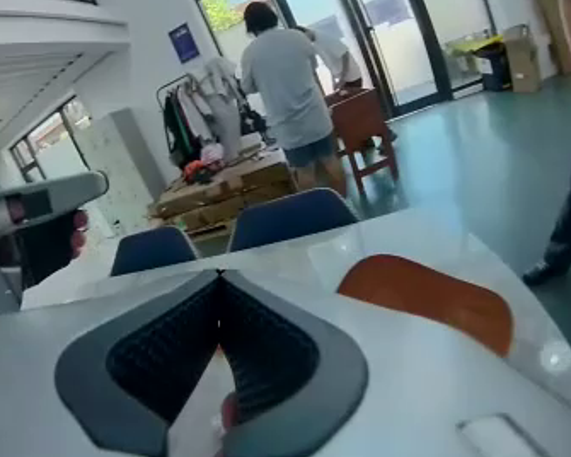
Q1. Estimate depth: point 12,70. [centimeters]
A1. around 159.3 centimeters

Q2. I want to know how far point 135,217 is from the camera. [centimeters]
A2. around 347.2 centimeters

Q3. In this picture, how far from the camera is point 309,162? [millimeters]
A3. around 1724 millimeters

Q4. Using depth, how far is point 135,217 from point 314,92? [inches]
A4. around 127.2 inches

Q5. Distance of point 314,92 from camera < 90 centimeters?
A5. no

